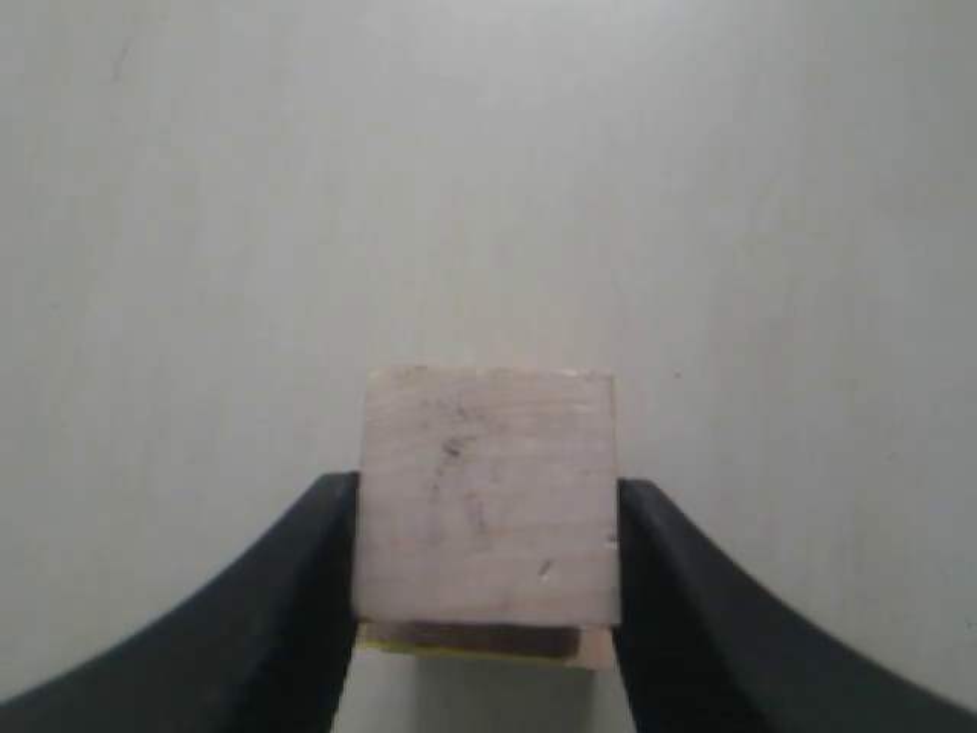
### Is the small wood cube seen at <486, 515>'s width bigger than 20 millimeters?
yep

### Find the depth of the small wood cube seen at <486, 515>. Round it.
Maybe 10 centimeters.

